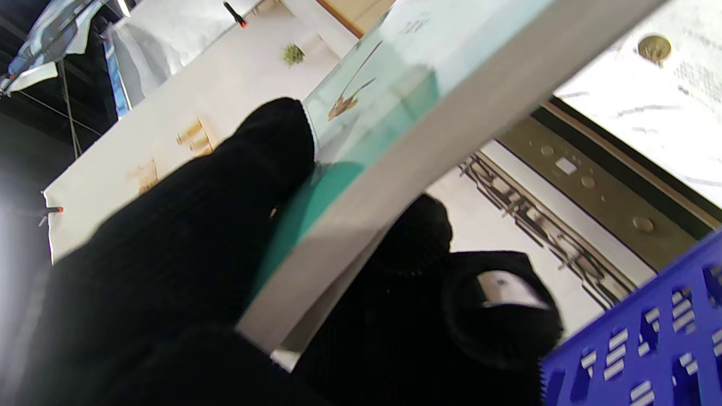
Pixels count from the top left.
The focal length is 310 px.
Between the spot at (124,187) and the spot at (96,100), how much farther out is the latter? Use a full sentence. Behind the spot at (124,187), at a greater camera distance, sits the spot at (96,100), by 3162 mm.
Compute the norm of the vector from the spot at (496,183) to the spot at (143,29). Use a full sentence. As the crow flies, the spot at (496,183) to the spot at (143,29) is 2904 mm.
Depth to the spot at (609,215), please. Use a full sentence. The z-distance from the camera to the spot at (609,215) is 489 mm.
